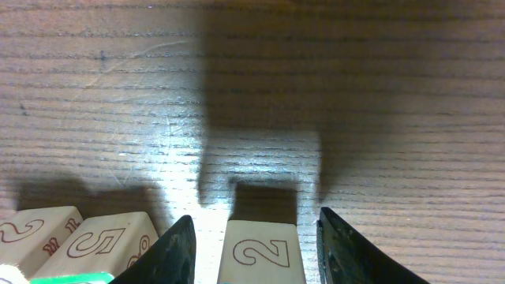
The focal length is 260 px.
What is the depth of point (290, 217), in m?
0.107
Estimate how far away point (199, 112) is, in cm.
9.0
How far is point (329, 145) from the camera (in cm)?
9.3
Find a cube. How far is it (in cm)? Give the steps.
Position in the image: (262, 255)
Endpoints: (222, 252), (300, 252)
Apparent size = 300 - 222 = 78 px
Physical size ≈ 2.8 cm
Distance = focal length × physical size / apparent size = 260 × 2.8 / 78 = 9.3 cm
